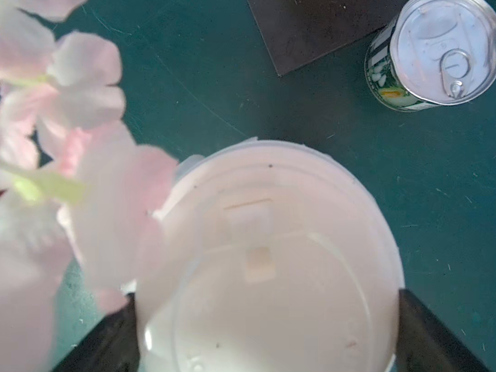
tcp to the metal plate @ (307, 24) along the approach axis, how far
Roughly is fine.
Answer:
Something like 23 centimeters.
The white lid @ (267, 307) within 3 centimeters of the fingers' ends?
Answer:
yes
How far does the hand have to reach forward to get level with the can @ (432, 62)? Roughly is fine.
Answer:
Roughly 15 centimeters ahead of the tips.
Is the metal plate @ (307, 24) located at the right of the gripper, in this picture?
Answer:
yes
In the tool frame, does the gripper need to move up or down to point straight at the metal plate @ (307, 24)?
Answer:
It's up in the gripper's frame.
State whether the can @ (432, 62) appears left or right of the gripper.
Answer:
The can @ (432, 62)? right.
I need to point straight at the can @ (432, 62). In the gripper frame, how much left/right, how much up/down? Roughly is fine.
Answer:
It's 12 centimeters right and 4 centimeters up.
